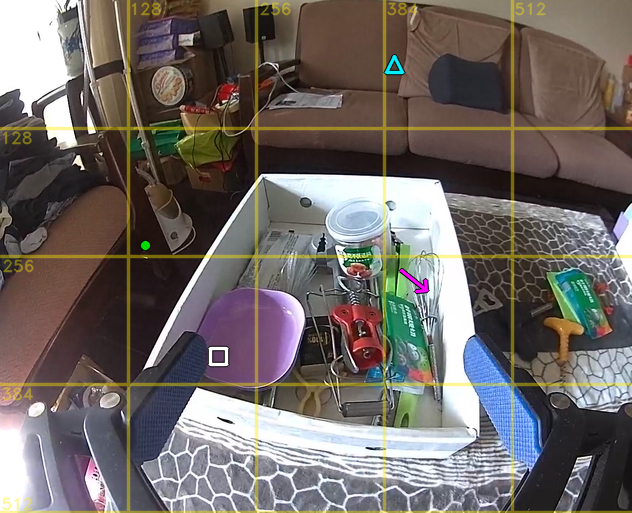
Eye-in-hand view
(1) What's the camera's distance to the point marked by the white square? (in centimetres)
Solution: It's roughly 33.6 centimetres from the lens.
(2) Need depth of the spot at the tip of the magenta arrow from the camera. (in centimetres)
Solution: Approximately 41.0 centimetres.
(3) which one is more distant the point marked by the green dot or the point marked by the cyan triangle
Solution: The point marked by the cyan triangle.
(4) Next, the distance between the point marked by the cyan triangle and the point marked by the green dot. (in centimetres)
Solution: I get 133.6 centimetres.
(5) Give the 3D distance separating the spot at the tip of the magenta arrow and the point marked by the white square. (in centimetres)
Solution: Just about 28.9 centimetres.
